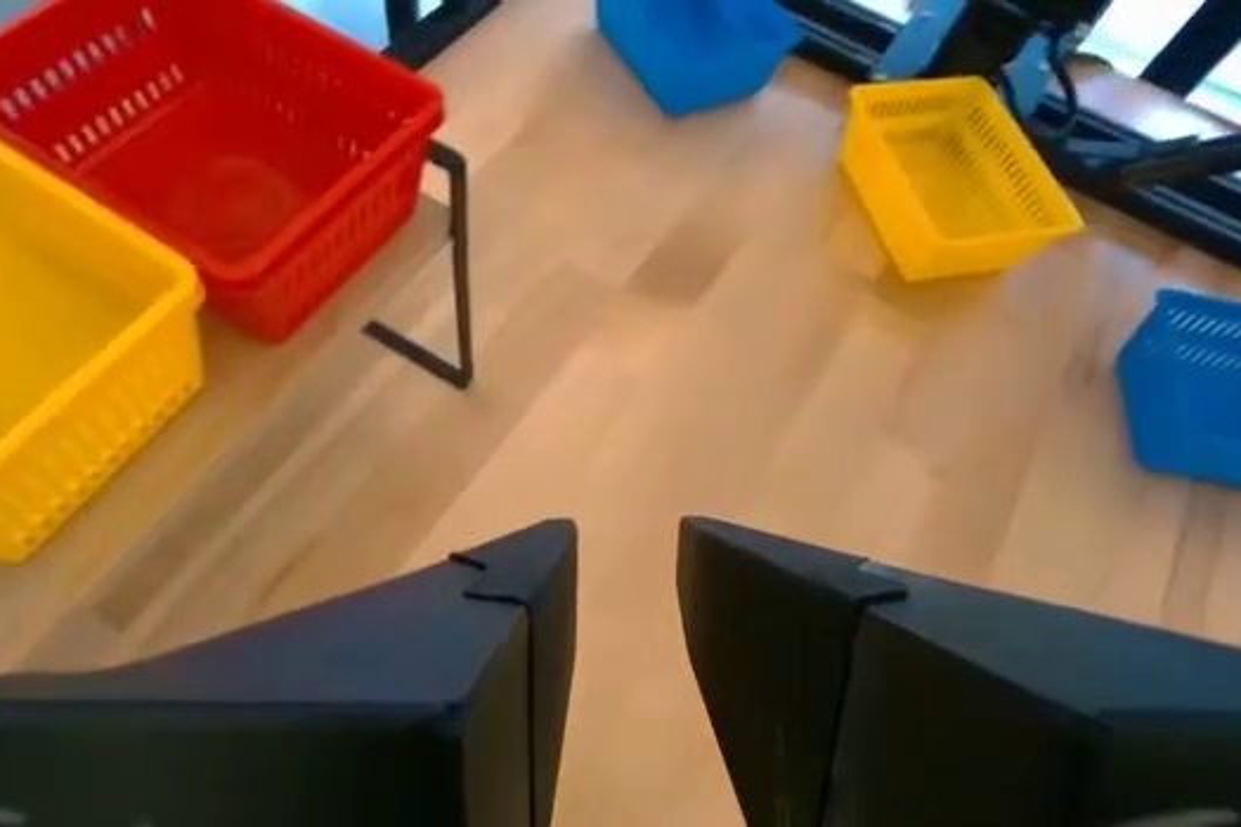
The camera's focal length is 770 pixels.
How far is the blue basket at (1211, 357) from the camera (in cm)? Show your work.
True size ≈ 12.2 cm
Opposite edges: (1210, 298), (1210, 480)
Apparent size = 480 - 298 = 182 px
Depth = focal length * true size / apparent size = 770 * 12.2 / 182 = 51.6 cm
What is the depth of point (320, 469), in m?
0.446
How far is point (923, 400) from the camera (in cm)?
50.8
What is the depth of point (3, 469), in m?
0.220
